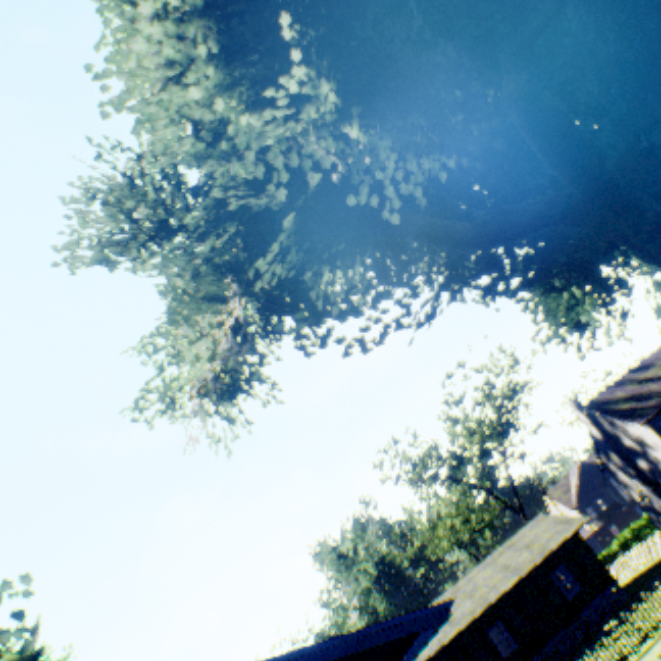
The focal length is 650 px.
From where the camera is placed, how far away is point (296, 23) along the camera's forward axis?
578 inches

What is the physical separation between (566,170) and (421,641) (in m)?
16.8

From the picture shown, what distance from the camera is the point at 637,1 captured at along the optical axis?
20.0 meters

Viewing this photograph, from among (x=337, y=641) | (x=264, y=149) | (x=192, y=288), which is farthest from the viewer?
(x=192, y=288)

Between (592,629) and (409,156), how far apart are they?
33913mm

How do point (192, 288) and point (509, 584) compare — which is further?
point (509, 584)

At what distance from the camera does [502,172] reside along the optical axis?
3067 cm

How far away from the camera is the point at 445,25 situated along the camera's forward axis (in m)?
20.0

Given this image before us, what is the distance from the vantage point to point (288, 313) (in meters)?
32.0

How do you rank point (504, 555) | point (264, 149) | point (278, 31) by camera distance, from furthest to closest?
point (504, 555)
point (264, 149)
point (278, 31)

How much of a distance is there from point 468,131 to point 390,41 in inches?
322

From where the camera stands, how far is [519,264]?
106 feet

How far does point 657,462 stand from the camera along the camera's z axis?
51104mm

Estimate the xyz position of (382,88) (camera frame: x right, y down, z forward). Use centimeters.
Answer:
(145, -686, 1740)

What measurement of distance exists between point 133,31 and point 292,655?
707 inches

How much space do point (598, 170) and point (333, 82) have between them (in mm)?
11354

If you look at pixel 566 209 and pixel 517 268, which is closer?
pixel 566 209

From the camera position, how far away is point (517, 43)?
2087 centimetres

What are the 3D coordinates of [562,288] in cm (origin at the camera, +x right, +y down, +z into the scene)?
(1179, -228, 3220)

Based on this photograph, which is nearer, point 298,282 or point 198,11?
point 198,11

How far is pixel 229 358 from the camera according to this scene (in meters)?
28.2

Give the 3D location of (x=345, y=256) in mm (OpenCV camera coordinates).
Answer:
(544, -2583, 21267)

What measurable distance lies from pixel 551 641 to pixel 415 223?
26.8 meters
